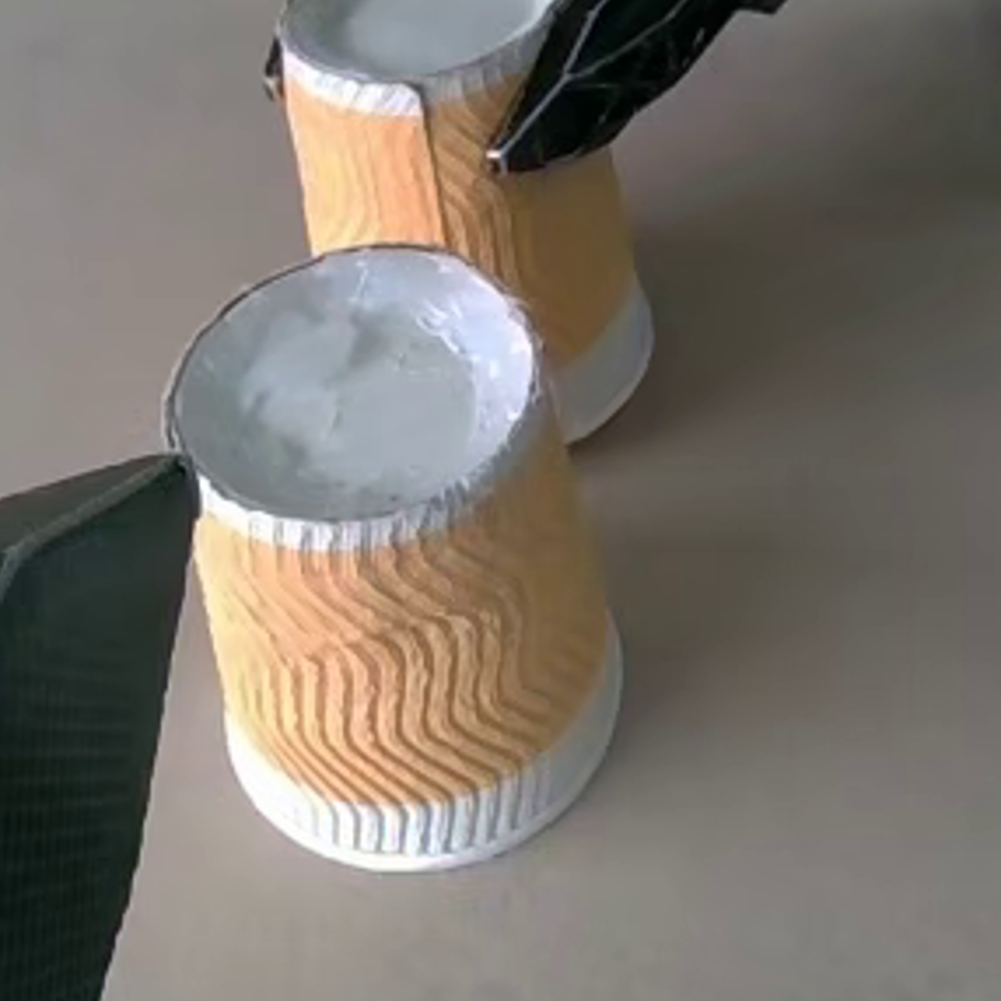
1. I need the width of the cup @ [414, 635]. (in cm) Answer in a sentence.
Side to side, the width of the cup @ [414, 635] is about 5.4 centimeters.
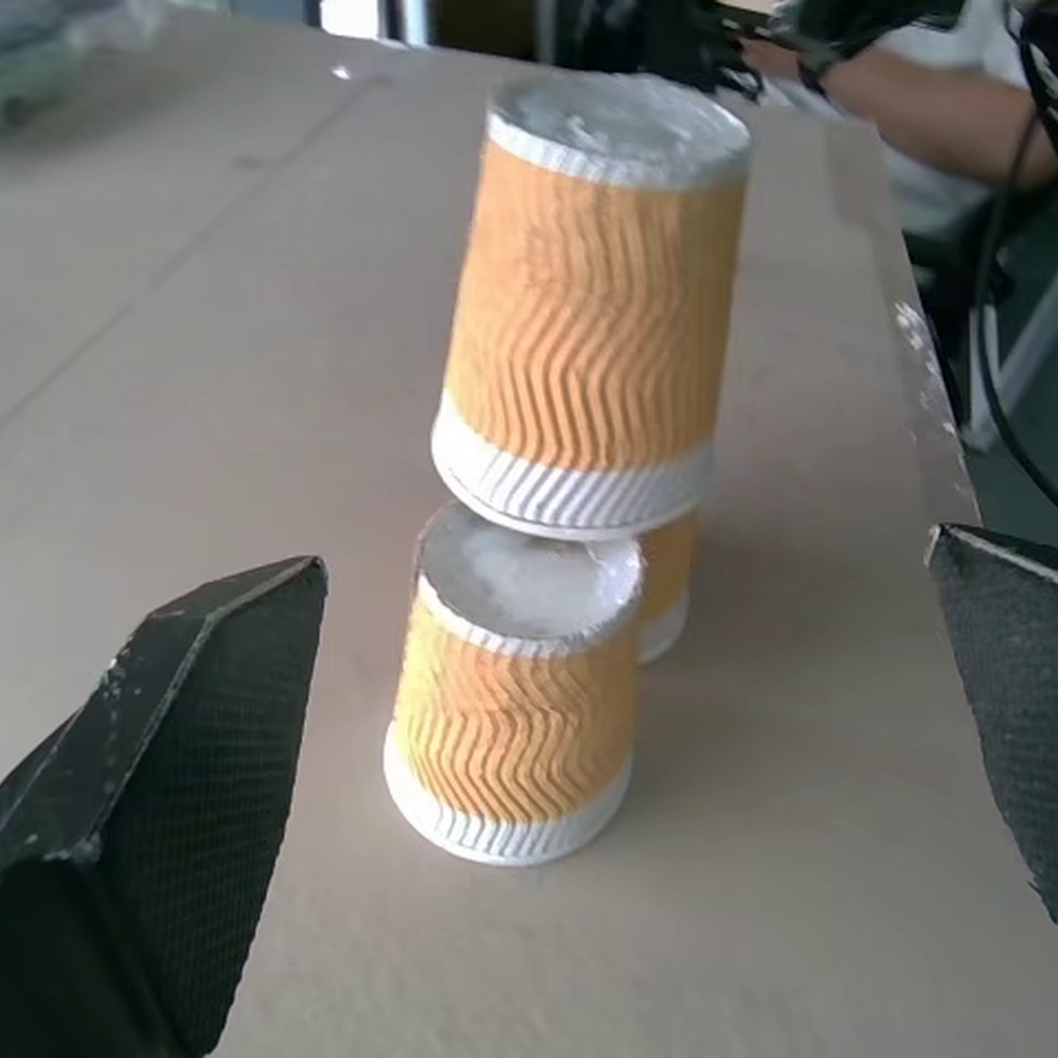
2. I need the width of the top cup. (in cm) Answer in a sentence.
Side to side, the width of the top cup is about 5.7 centimeters.
